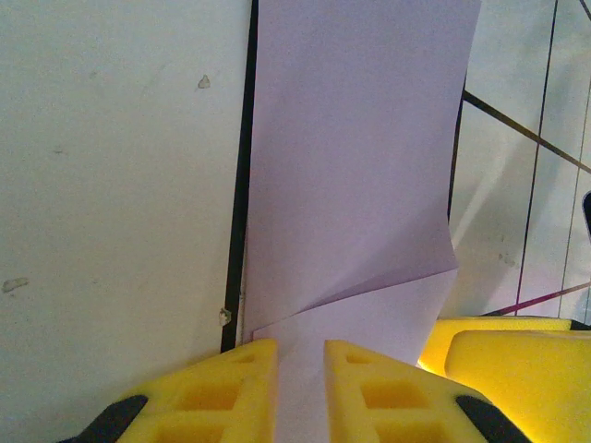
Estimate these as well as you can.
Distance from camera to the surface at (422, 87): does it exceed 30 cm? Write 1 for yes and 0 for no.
0
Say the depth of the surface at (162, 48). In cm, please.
approximately 7.0 cm
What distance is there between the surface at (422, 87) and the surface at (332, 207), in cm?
approximately 6.0 cm
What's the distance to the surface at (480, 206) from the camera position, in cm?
approximately 17.0 cm
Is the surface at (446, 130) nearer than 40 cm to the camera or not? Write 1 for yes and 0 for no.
1
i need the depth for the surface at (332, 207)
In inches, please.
approximately 4.2 in
